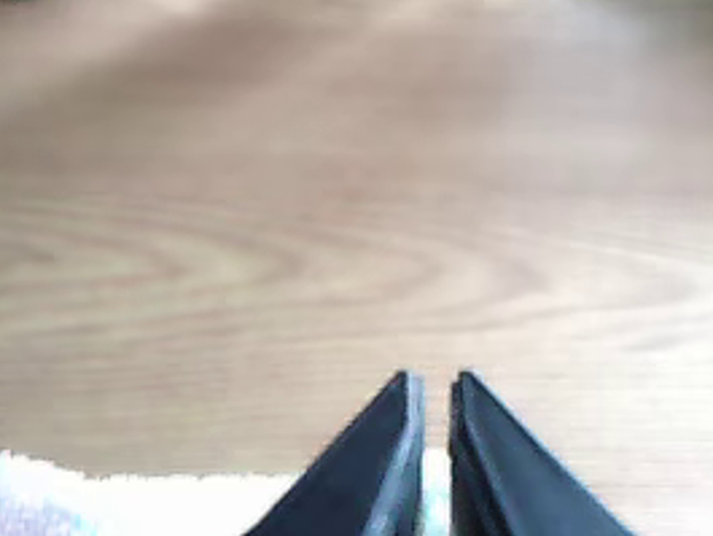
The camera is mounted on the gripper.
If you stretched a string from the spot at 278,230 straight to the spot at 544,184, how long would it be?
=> Around 7.8 centimeters.
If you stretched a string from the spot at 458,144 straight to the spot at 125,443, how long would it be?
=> Around 14.0 centimeters.
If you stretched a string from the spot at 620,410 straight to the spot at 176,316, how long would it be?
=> Around 11.3 centimeters.
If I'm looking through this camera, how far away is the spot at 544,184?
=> Around 34.8 centimeters.
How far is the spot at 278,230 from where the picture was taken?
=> Around 33.7 centimeters.
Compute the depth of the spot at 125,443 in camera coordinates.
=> Around 28.2 centimeters.
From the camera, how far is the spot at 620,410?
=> Around 28.1 centimeters.
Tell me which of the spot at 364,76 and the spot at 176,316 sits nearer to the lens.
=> The spot at 176,316.
